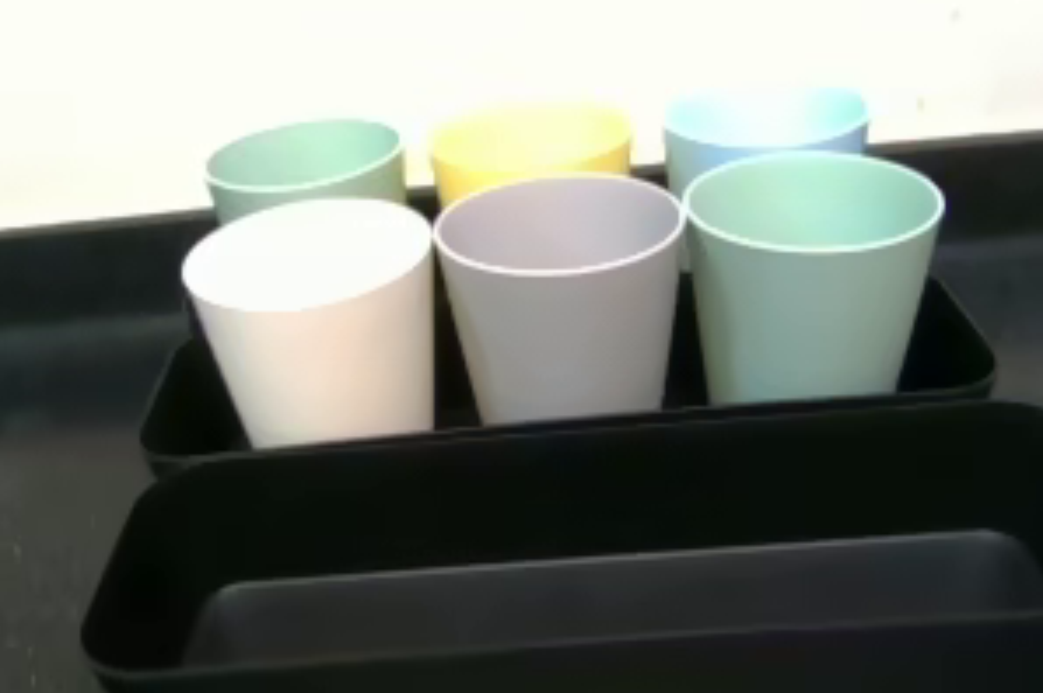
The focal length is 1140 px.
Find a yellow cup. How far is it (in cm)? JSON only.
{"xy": [512, 141], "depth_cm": 44.4}
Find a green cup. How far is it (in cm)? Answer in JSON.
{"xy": [810, 222], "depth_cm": 38.5}
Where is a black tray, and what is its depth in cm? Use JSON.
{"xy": [887, 565], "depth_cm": 33.7}
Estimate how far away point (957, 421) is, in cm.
32.7
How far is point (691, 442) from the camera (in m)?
0.33
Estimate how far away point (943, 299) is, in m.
0.38
